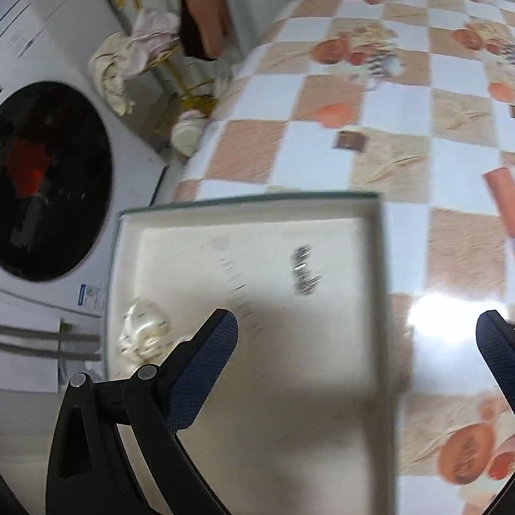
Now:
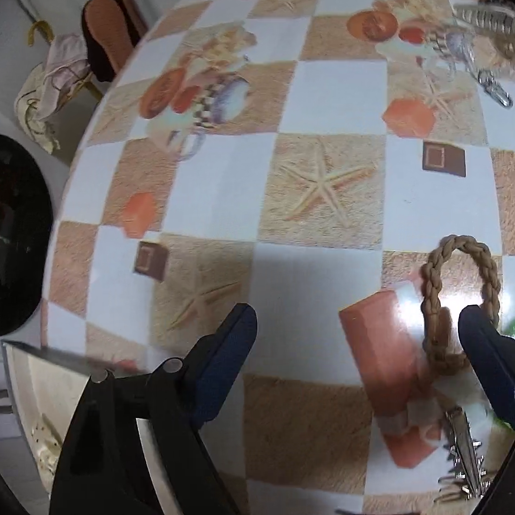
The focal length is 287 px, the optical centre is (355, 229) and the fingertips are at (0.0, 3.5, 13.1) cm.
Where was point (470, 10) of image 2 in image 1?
out of view
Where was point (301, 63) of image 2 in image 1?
[432, 54]
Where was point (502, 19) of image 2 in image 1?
out of view
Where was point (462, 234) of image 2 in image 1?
out of view
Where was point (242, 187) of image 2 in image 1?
[416, 110]
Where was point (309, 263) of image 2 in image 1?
[463, 150]
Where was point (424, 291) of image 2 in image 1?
out of view
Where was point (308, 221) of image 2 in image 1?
[458, 131]
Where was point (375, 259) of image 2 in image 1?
[496, 152]
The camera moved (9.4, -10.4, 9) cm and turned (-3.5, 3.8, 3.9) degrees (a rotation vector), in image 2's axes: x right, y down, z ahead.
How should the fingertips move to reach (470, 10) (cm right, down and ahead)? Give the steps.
Match in image 1: out of view, so can't triangulate
Estimated depth ≈ 17.4 cm
Right of the camera ≈ 9.6 cm
Down from the camera ≈ -18.3 cm
From the fingertips = (right, down, depth) − fingertips = (9.6, -18.3, 17.4) − (0.0, 3.5, 13.1) = (9.6, -21.8, 4.3) cm
Between the fingers? no
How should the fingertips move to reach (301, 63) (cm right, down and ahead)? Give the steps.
Match in image 1: (432, 54)
Lens distortion: too large to triangulate
Estimated depth ≈ 17.5 cm
Right of the camera ≈ -3.8 cm
Down from the camera ≈ -11.6 cm
From the fingertips = (right, down, depth) − fingertips = (-3.8, -11.6, 17.5) − (0.0, 3.5, 13.1) = (-3.8, -15.1, 4.4) cm
Between the fingers? no
